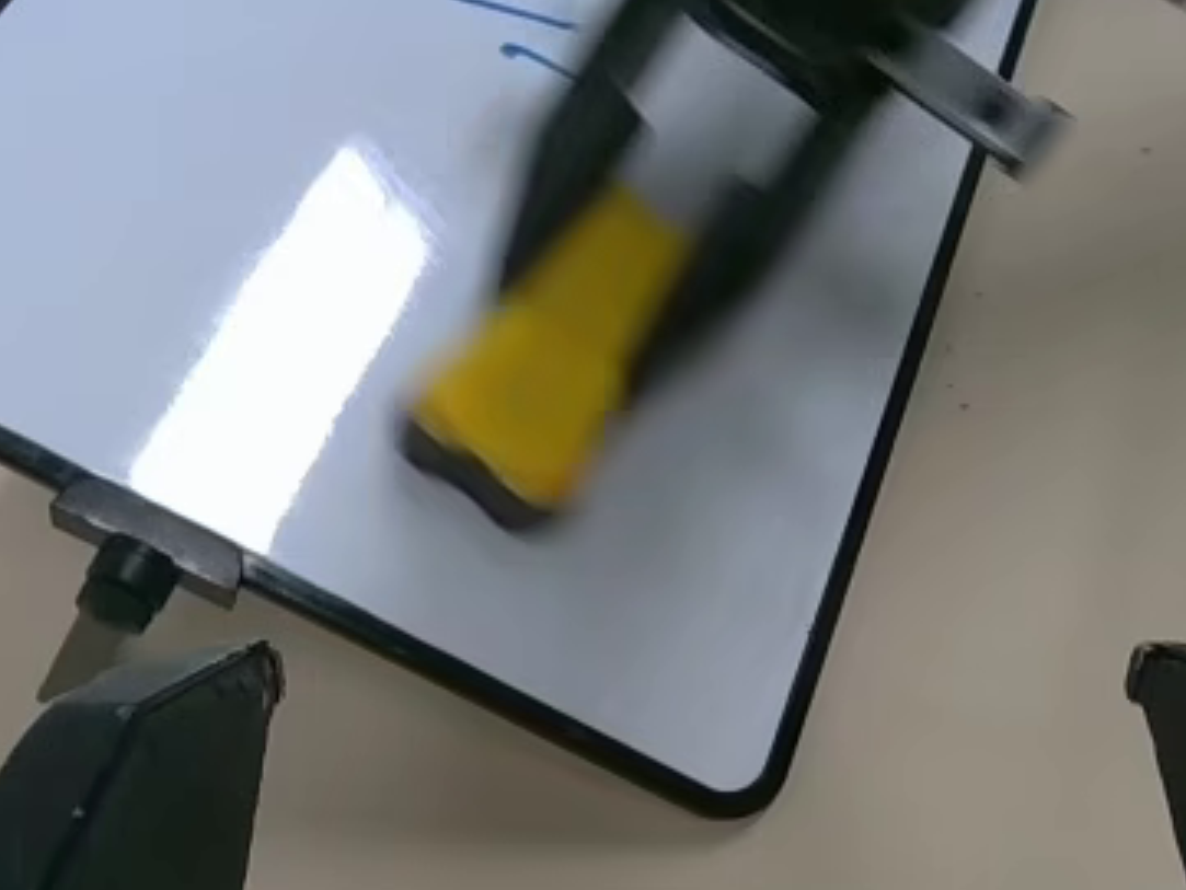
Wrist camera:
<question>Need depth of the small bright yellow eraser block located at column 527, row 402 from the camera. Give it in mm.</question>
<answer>The small bright yellow eraser block located at column 527, row 402 sits about 198 mm away.</answer>
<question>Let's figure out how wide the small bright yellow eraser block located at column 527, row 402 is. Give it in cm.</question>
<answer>Something like 2.4 cm.</answer>
